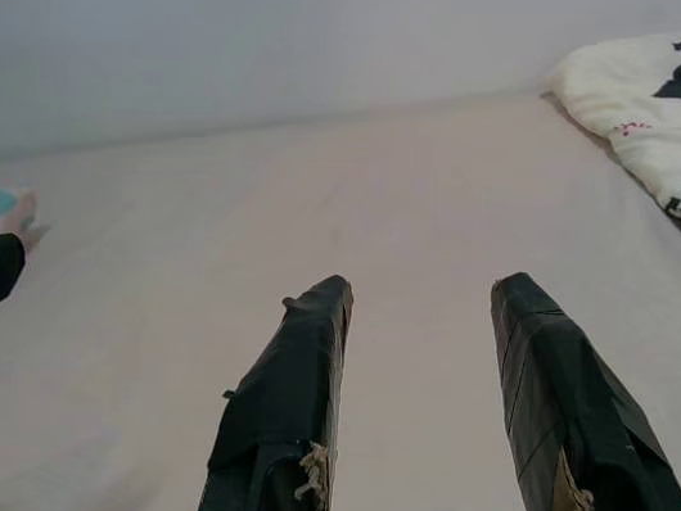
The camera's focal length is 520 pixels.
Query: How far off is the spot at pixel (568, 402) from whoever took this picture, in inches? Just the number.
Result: 2.6
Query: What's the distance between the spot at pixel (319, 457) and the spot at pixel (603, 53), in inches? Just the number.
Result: 36.3
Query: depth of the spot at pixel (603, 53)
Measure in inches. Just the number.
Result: 31.6
